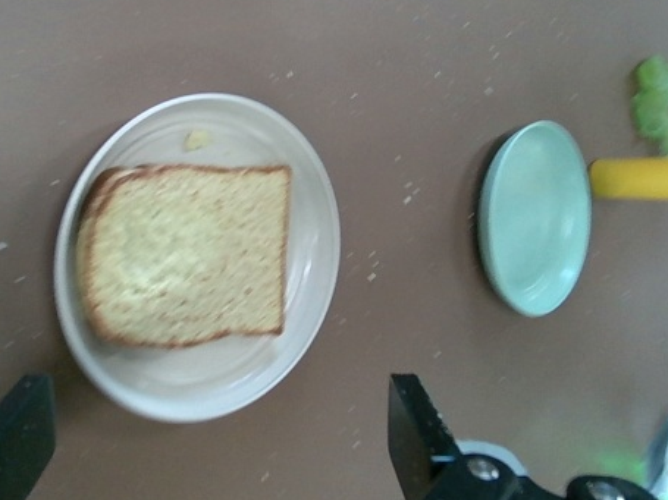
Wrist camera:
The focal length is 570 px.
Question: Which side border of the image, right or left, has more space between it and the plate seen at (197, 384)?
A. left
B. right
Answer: B. right

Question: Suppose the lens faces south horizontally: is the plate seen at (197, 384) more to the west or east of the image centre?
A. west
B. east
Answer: B. east

